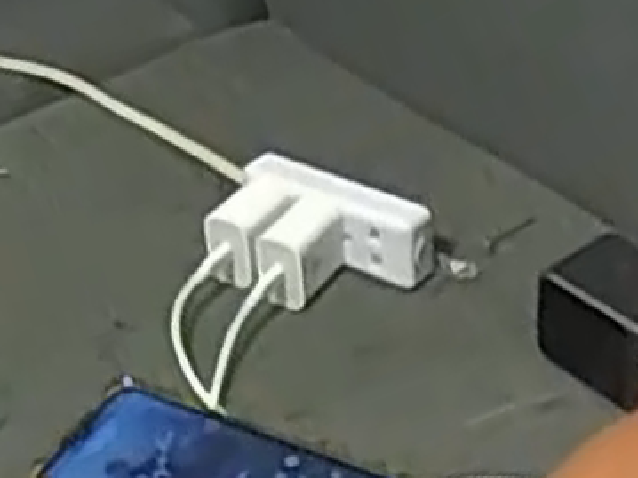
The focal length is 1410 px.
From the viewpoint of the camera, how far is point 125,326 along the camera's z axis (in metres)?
0.742

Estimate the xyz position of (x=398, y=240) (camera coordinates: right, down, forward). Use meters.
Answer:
(0.041, 0.001, 0.738)

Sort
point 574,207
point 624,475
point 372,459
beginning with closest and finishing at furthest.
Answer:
1. point 624,475
2. point 372,459
3. point 574,207

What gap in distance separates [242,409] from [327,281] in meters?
0.111

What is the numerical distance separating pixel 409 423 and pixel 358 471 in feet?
0.168

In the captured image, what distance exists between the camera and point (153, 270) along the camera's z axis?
787 millimetres

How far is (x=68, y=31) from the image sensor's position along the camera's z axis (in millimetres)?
1031

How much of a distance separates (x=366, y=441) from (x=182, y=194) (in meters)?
0.247

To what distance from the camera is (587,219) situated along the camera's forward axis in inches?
31.14

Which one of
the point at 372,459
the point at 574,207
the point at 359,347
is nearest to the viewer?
the point at 372,459

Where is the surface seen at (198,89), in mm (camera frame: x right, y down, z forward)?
(-82, -102, 957)

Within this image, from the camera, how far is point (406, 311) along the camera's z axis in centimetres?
74.6

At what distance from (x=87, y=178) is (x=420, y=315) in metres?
0.249

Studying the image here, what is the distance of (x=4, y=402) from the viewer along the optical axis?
2.252ft

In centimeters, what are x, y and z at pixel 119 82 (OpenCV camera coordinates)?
(-14.0, -11.0, 98.5)

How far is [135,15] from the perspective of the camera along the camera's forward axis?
41.16 inches

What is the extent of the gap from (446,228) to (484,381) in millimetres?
122

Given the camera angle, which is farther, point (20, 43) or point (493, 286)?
point (20, 43)

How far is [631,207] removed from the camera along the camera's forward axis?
0.798 meters

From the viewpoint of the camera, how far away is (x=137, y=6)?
1.056 meters

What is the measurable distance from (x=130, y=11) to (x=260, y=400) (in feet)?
1.506

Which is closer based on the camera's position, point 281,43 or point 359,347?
point 359,347

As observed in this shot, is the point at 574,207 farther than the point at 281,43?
No
